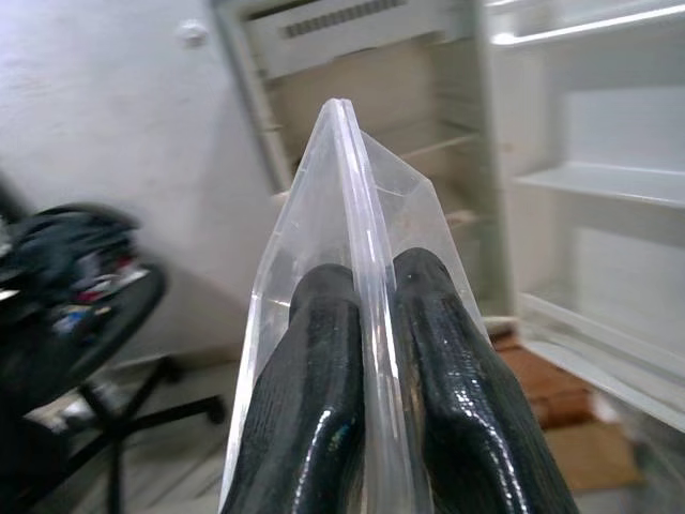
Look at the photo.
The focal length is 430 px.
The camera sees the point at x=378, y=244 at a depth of 92 millimeters.
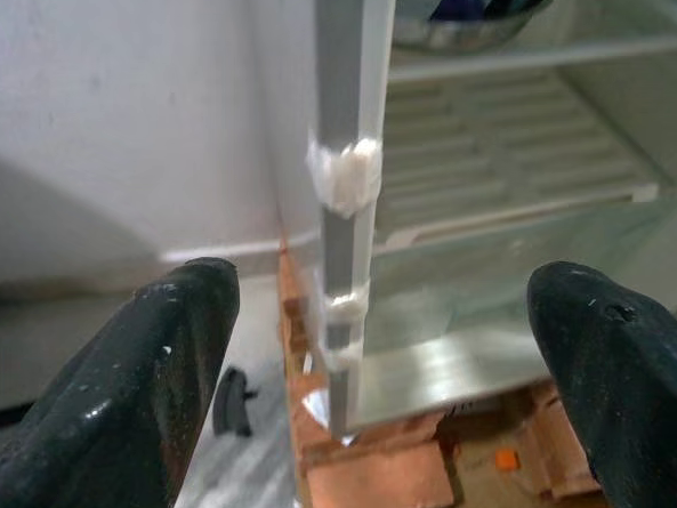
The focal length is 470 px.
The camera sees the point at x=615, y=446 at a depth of 69 millimeters.
